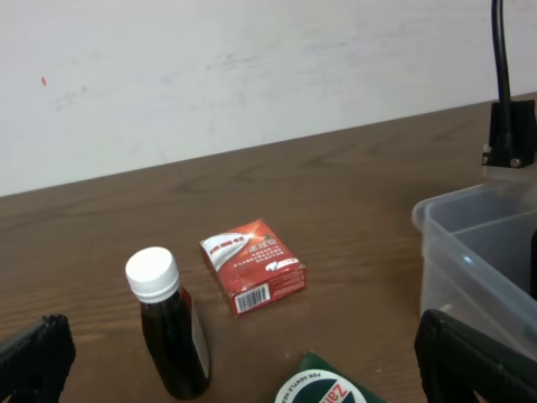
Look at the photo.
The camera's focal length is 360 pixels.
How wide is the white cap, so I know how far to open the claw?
It measures about 29 mm.

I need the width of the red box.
About 67 mm across.

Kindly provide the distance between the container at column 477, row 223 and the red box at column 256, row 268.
Around 174 mm.

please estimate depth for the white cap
The camera is 220 mm from the white cap.

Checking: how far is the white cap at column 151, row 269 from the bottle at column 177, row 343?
~53 mm

